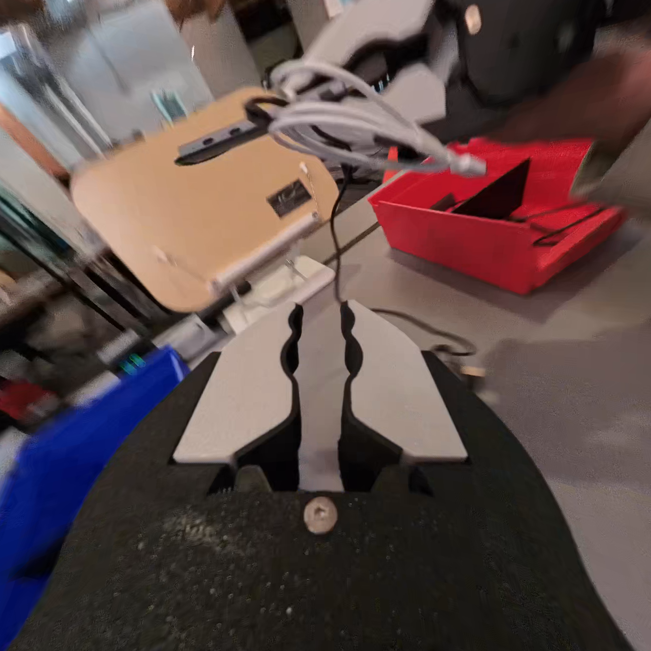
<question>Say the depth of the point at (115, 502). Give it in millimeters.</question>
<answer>Roughly 54 millimeters.</answer>
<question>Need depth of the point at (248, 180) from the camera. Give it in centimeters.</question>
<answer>Approximately 42.7 centimeters.</answer>
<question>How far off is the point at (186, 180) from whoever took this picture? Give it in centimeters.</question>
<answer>Its depth is about 40.1 centimeters.</answer>
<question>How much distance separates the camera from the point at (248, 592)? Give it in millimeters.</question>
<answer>Depth: 41 millimeters.</answer>
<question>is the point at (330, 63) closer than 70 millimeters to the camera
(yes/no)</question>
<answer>No</answer>
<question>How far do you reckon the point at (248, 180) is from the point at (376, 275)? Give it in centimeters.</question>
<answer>It comes to 26.0 centimeters.</answer>
